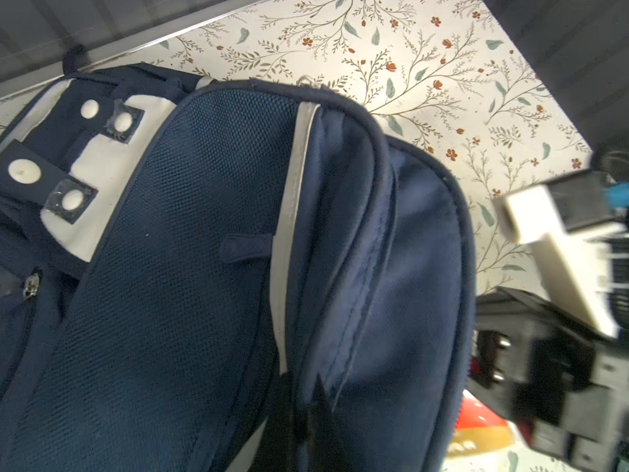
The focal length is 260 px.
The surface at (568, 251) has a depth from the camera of 6.3 inches.
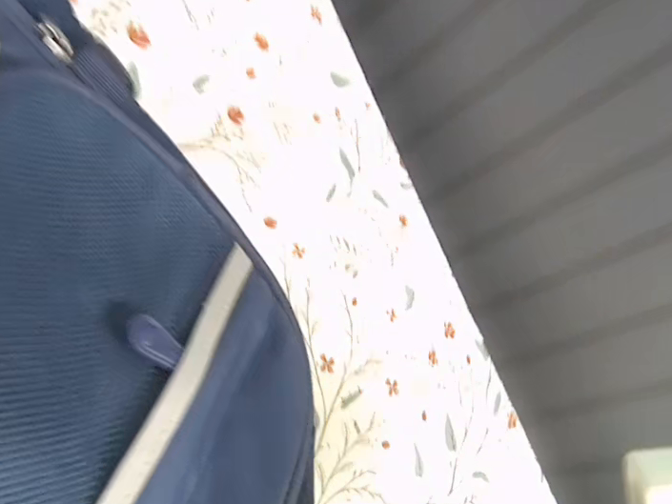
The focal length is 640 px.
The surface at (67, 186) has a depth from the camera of 8.5 inches.
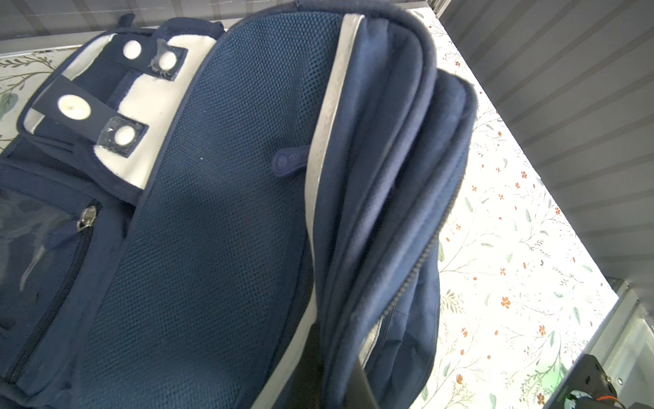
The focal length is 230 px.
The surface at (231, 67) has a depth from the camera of 4.8 inches.
